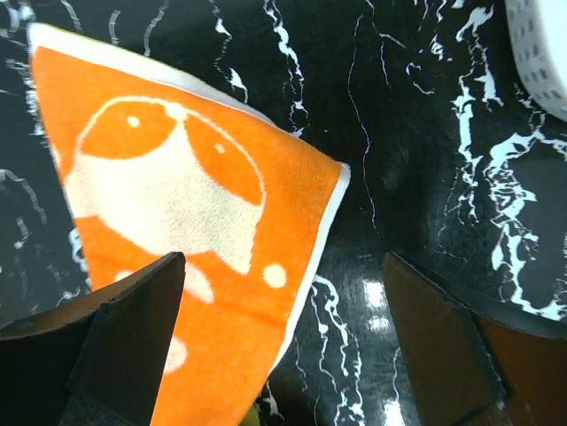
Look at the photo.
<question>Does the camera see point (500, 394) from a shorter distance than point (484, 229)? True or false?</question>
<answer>True</answer>
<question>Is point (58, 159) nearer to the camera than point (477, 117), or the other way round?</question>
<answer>Point (477, 117)</answer>
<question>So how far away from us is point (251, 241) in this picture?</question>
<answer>24.7 centimeters</answer>
